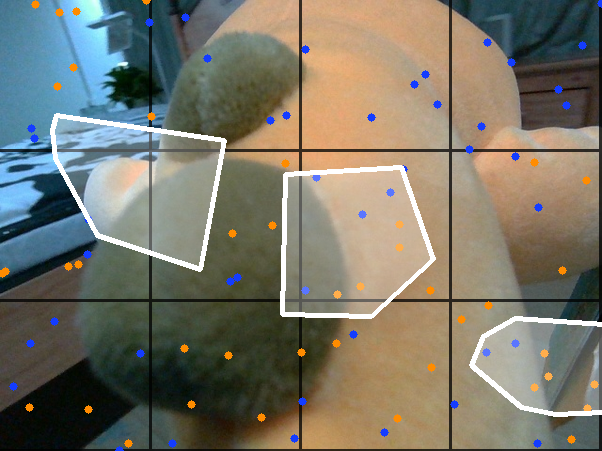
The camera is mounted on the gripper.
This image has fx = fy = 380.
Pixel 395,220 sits 6 cm from the camera.
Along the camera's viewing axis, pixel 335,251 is 6 cm out.
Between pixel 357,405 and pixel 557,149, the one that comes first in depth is pixel 357,405.
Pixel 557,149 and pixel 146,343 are 11 cm apart.
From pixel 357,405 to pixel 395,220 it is 3 cm.
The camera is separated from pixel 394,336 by 6 cm.
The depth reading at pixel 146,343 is 5 cm.
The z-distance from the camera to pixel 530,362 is 7 cm.
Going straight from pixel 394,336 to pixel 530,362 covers 3 cm.
